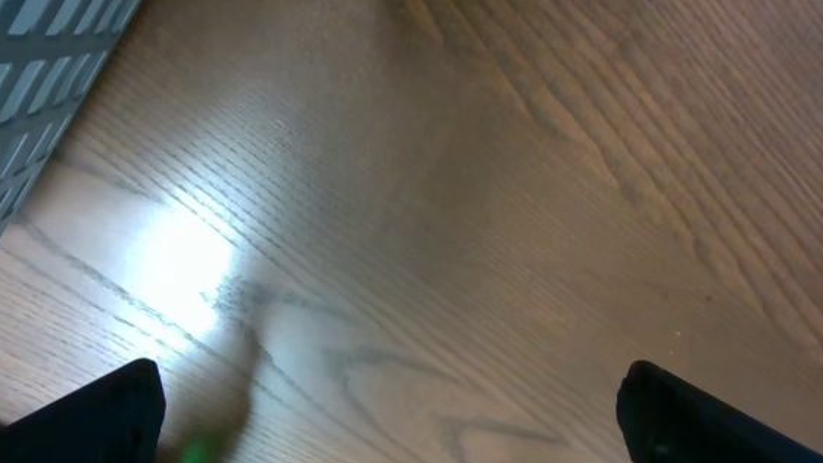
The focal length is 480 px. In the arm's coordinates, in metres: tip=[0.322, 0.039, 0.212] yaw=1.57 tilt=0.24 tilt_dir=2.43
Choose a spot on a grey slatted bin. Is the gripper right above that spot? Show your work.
Grey slatted bin: at (24, 14)
Going straight down, the gripper lands at: (333, 177)
Gap right in the picture ≈ -0.101 m
Gap up in the picture ≈ 0.079 m
Picture right, in the arm's axes = (cos(yaw), sin(yaw)) = (cos(1.57), sin(1.57)) = (0.001, 1.000)
Picture up, in the arm's axes = (-sin(yaw), cos(yaw)) = (-1.000, 0.001)
Move = gap right * picture right + gap up * picture up = -0.101 * (0.001, 1.000) + 0.079 * (-1.000, 0.001) = (-0.079, -0.101) m
New position = tip + move = (0.322, 0.039) + (-0.079, -0.101) = (0.243, -0.062) m
Length of the move = sqrt((-0.079)^2 + (-0.101)^2) = 0.128 m
Lined up (within 0.02 m)? 0.128 >= 0.02, so no
